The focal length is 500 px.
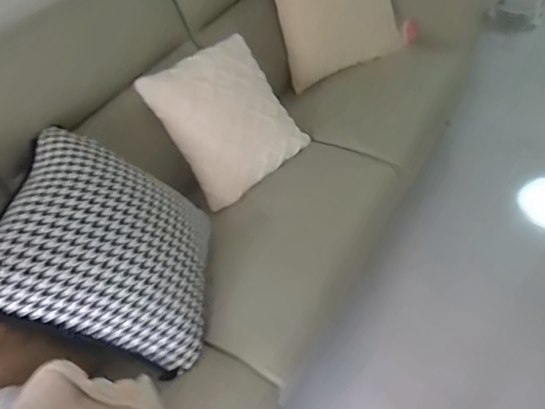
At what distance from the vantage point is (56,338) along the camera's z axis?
3.224 feet

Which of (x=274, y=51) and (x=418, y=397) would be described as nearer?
(x=418, y=397)

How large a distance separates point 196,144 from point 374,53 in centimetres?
73.2

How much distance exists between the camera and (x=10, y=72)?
1.272m

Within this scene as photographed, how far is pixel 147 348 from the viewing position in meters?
1.005

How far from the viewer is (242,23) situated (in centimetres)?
148.4

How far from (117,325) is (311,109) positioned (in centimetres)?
101.1

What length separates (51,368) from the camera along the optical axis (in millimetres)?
469

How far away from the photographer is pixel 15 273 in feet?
2.831

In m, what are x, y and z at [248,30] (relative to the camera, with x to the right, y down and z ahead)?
(-0.072, -0.520, 1.496)

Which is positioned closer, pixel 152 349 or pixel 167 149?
pixel 152 349

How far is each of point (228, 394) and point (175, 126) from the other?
0.665m

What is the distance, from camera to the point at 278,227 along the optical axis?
51.97 inches

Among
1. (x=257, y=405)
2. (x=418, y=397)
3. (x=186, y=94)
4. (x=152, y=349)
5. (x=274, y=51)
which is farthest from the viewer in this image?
(x=274, y=51)

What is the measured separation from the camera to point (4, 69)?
49.35 inches

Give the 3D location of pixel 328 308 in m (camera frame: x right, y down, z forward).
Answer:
(0.146, 0.266, 1.271)

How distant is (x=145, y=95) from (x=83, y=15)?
1.039 feet

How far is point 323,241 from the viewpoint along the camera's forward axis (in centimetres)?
132.5

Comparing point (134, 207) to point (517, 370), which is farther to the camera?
point (517, 370)

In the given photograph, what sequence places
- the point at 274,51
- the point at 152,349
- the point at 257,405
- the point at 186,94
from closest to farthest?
the point at 152,349 → the point at 257,405 → the point at 186,94 → the point at 274,51

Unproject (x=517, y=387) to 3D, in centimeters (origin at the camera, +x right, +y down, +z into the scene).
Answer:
(66.7, 49.7, 133.6)

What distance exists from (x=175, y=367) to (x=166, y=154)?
570 millimetres

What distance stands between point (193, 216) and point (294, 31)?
2.400 ft
